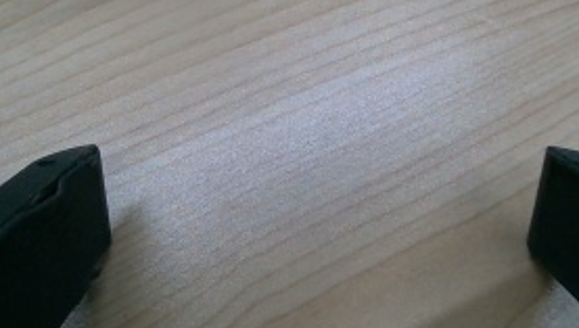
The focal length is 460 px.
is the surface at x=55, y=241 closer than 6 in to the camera yes
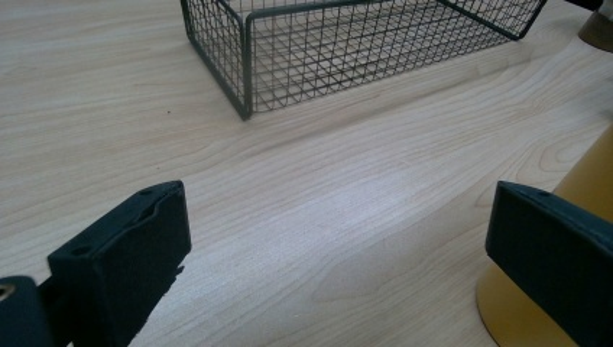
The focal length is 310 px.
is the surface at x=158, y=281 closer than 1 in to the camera no
